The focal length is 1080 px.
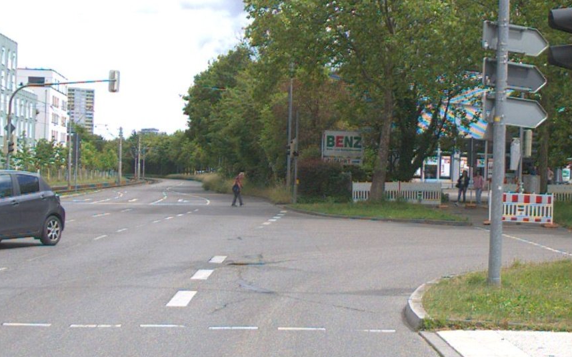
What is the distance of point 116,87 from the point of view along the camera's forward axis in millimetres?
52910

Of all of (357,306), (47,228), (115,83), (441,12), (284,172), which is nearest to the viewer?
(357,306)

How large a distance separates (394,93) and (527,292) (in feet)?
139

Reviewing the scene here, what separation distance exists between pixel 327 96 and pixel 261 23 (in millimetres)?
9724

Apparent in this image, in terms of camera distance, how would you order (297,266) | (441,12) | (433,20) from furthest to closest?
1. (433,20)
2. (441,12)
3. (297,266)

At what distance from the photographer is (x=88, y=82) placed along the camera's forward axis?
173ft

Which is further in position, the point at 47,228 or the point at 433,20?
the point at 433,20

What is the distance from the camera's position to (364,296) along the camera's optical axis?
13766 mm

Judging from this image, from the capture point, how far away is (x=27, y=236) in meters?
21.4

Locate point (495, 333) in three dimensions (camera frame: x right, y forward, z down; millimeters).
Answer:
(2080, 10662, 1463)

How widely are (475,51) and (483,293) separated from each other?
97.4ft

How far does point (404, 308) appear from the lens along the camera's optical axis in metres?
12.7

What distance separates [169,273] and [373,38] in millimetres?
30340

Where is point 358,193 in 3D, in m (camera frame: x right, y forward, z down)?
(3.34, 49.49, 0.67)

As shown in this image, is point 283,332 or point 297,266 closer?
point 283,332

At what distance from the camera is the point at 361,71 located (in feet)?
163

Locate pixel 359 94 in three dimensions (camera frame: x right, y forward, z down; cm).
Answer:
(337, 4940, -365)

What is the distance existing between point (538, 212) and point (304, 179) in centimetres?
1519

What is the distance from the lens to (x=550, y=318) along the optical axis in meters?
11.2

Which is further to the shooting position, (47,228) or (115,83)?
(115,83)

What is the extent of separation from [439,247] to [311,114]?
36.1 meters

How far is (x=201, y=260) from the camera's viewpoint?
18.9 meters

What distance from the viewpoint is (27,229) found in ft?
70.3
